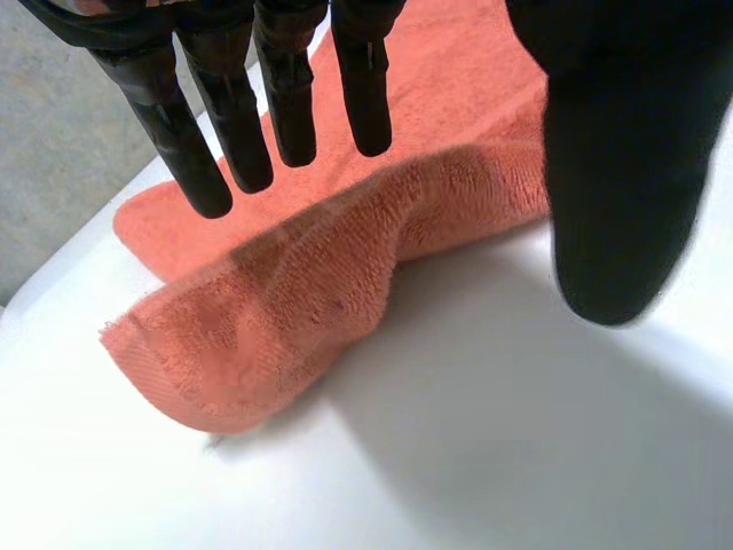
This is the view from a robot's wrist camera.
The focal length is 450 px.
Need the farther of the point at (716, 293) and the point at (326, 484) from the camera.
=> The point at (326, 484).
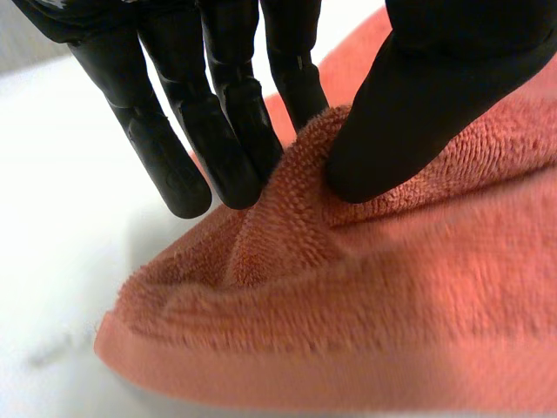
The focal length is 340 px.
Need the farther of the point at (99, 173) and the point at (96, 131) from the camera.
=> The point at (96, 131).
